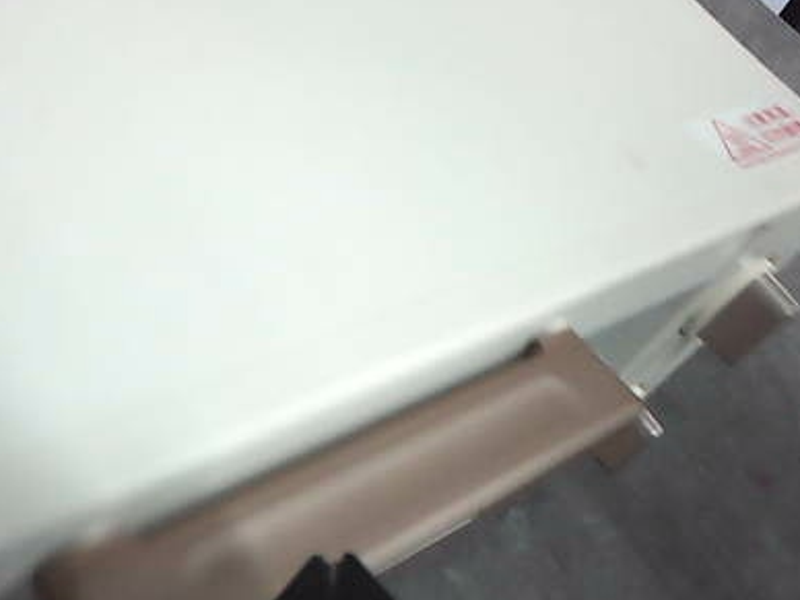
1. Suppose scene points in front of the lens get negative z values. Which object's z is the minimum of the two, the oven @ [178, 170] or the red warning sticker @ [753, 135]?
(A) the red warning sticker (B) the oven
A
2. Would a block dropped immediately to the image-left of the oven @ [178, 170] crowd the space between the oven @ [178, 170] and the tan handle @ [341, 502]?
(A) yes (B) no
B
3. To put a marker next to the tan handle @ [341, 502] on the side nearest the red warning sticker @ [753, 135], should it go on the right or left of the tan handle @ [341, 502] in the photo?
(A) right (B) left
A
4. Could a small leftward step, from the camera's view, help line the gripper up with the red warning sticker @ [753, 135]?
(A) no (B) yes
A
